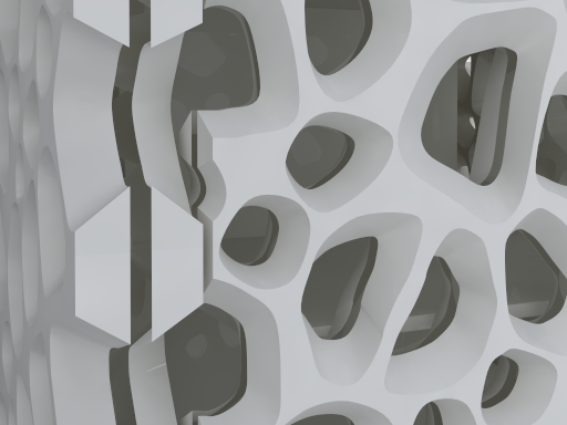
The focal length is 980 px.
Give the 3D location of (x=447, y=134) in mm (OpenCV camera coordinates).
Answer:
(362, -171, 2141)

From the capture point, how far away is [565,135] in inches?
80.8

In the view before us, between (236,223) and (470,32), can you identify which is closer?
(470,32)

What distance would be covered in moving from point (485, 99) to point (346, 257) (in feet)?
1.88

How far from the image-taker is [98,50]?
970mm

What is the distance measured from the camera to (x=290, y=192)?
3.28 ft

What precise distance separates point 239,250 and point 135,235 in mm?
788

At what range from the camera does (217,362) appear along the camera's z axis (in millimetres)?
1995

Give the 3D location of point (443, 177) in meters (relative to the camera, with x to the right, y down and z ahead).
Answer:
(0.18, -0.04, 1.10)

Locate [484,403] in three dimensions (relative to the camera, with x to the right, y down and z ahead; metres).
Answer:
(0.26, 0.24, 1.26)

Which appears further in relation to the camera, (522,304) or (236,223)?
(236,223)

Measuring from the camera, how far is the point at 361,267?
114 cm

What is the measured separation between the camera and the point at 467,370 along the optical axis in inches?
43.5

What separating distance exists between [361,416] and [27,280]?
45cm

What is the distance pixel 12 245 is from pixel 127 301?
0.47 metres

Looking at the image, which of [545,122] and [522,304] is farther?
[545,122]

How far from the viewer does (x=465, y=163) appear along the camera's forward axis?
2.47 metres

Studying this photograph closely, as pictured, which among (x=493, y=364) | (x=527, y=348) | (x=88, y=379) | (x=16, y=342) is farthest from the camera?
(x=493, y=364)

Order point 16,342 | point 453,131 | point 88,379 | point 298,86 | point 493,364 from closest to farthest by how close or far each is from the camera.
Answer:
point 298,86
point 88,379
point 16,342
point 453,131
point 493,364

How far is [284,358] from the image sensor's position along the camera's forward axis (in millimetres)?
1016

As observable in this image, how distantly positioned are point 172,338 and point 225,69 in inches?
20.9

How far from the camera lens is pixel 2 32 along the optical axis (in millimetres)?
1424

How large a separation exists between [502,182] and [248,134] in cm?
34
